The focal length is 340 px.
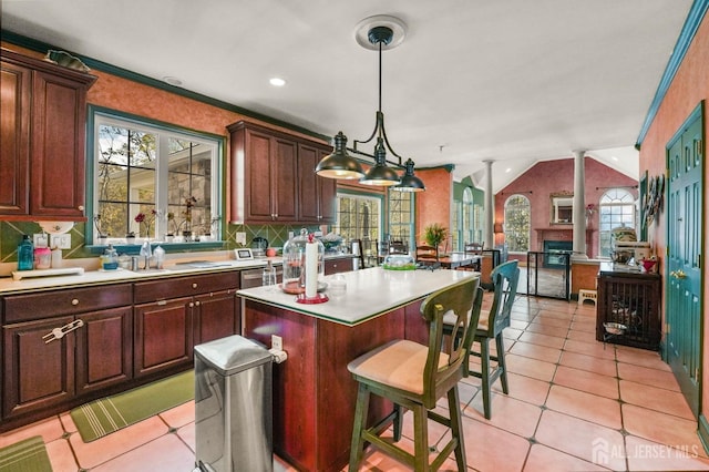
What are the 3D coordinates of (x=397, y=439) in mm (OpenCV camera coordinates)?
(263, 1253, 2066)

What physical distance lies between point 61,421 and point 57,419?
53 mm

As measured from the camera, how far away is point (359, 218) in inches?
285

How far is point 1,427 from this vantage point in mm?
2096

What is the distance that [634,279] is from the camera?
361cm

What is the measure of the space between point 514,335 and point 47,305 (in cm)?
439

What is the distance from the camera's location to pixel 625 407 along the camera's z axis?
8.01 feet

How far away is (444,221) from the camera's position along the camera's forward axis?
7.98 meters

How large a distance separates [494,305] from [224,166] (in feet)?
10.7

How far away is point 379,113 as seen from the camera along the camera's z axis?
2480 millimetres

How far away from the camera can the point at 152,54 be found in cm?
279

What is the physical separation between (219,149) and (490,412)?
375 cm

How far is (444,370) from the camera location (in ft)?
5.04

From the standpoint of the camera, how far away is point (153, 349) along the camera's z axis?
2727 millimetres

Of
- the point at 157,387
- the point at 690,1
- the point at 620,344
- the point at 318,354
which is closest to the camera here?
the point at 318,354

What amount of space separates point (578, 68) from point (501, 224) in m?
9.18

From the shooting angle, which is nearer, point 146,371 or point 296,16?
point 296,16

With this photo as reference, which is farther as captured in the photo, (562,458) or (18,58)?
(18,58)

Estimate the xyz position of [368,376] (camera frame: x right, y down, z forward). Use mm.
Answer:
(66, 666, 1594)

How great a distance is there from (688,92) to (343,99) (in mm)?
2954

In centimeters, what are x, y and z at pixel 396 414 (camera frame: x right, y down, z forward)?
(25, 109, 204)

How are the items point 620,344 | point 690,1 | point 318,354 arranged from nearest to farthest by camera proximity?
point 318,354 < point 690,1 < point 620,344
